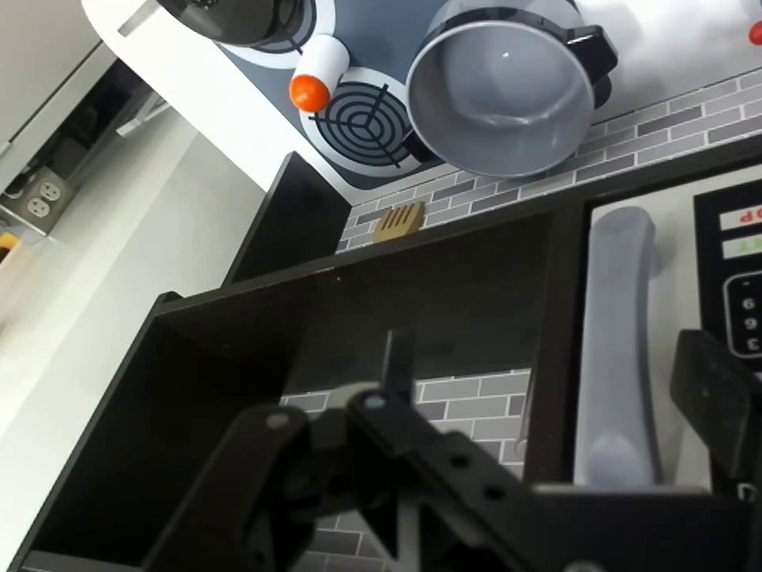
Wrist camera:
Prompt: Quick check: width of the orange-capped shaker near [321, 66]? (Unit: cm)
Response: 3.1

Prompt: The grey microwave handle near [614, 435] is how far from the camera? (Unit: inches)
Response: 5.7

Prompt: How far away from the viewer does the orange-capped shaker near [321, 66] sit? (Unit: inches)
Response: 16.6

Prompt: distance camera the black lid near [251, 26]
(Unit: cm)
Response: 42.5

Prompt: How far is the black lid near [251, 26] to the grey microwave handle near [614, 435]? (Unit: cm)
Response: 40.4

